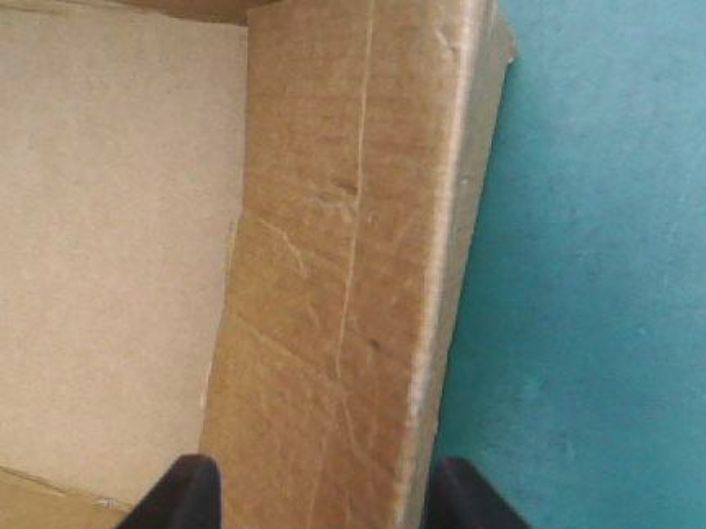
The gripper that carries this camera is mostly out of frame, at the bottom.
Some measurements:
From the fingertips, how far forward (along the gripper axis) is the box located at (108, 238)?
The box located at (108, 238) is 16.6cm ahead.
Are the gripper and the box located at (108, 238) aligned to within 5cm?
no
